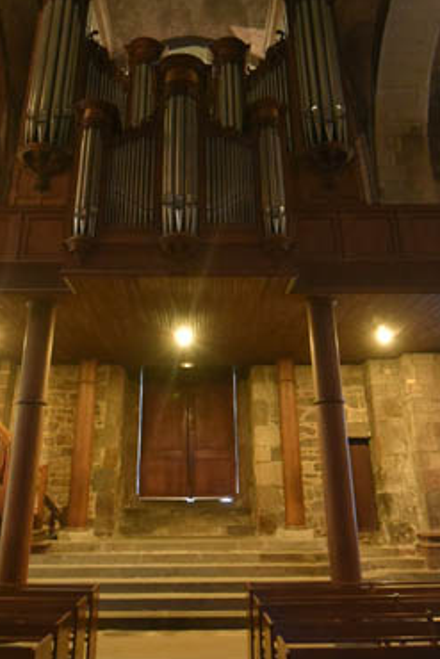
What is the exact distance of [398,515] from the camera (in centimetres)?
1093

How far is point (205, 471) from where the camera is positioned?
482 inches

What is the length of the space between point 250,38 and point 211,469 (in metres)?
8.62

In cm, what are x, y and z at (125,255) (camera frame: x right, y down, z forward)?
(-119, -95, 764)

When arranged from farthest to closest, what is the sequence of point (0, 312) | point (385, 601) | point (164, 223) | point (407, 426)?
point (407, 426), point (0, 312), point (164, 223), point (385, 601)

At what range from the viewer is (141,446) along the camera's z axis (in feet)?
40.4

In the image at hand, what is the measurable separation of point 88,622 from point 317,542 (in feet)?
18.4

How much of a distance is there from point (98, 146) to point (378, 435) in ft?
22.5

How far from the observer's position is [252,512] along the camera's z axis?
11941mm

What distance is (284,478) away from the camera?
1120 cm

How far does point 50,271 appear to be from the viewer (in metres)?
7.81

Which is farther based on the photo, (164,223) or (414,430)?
(414,430)

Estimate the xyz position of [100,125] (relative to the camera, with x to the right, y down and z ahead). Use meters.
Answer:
(-1.64, -2.80, 8.03)

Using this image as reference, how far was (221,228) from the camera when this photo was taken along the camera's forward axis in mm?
7747

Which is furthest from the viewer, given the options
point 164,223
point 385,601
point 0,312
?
point 0,312

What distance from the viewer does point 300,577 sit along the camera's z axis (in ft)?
29.7

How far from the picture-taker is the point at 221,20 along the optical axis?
11.8 metres

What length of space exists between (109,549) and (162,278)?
4.48 metres

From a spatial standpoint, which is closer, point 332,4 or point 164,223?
point 164,223

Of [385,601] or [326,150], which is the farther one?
[326,150]

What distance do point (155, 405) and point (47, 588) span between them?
257 inches

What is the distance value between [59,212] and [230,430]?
6.07 meters

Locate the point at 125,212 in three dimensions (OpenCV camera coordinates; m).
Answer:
(-1.23, -1.53, 7.80)
